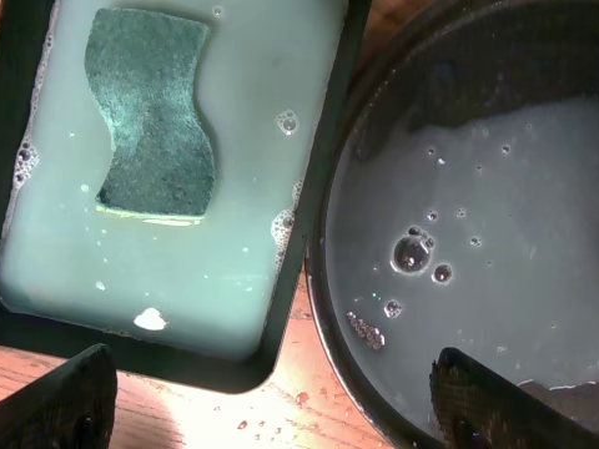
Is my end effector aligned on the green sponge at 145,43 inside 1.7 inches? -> no
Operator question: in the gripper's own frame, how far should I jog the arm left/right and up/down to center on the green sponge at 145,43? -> The in-plane displacement from the gripper axis to the green sponge at 145,43 amounts to 3.1 inches to the left and 2.5 inches up.
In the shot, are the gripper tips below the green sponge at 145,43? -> Yes.
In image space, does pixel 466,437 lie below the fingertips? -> Yes.
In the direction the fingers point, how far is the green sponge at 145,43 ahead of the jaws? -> The green sponge at 145,43 lies ahead of the gripper tips, along the gripper axis, by 7.6 inches.
